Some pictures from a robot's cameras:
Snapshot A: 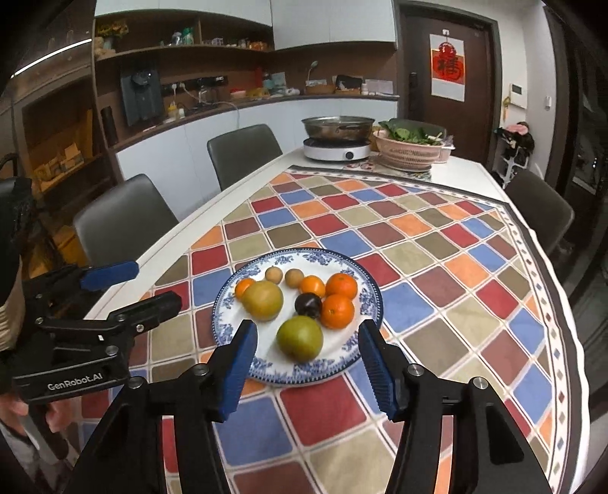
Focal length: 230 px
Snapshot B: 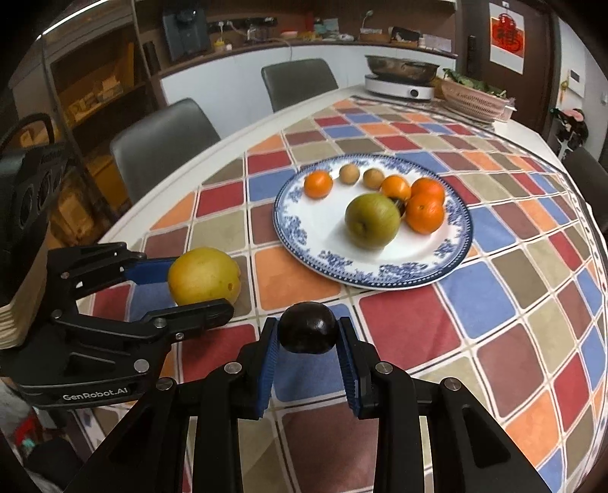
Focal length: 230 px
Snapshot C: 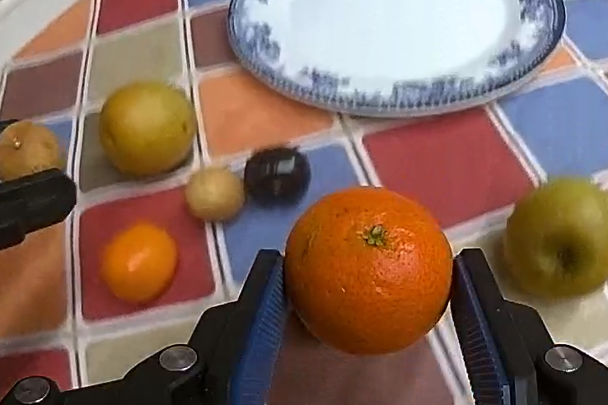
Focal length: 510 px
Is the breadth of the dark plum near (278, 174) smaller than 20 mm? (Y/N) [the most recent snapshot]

N

